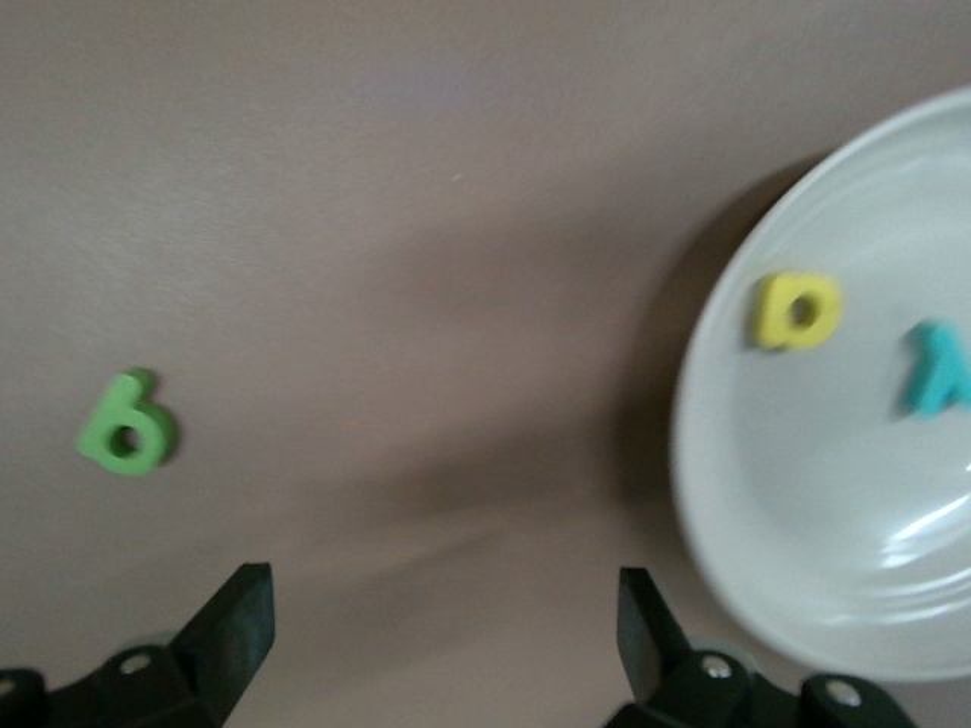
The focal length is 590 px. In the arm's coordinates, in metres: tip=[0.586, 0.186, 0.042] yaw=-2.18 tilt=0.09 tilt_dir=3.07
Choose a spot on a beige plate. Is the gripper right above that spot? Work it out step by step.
Beige plate: at (850, 607)
Spot straight below the gripper: (451, 507)
Gap right in the image ~ 0.147 m
Gap up in the image ~ -0.041 m
Image right, in the arm's axes = (cos(yaw), sin(yaw)) = (cos(-2.18), sin(-2.18)) = (-0.572, -0.820)
Image up, in the arm's axes = (-sin(yaw), cos(yaw)) = (0.820, -0.572)
Move = gap right * image right + gap up * image up = 0.147 * (-0.572, -0.820) + (-0.041) * (0.820, -0.572) = (-0.118, -0.097) m
Target = tip + move = (0.586, 0.186) + (-0.118, -0.097) = (0.468, 0.089) m
Distance to move = sqrt((-0.118)**2 + (-0.097)**2) = 0.153 m
Lined up (within 0.02 m)? 0.153 >= 0.02, so no
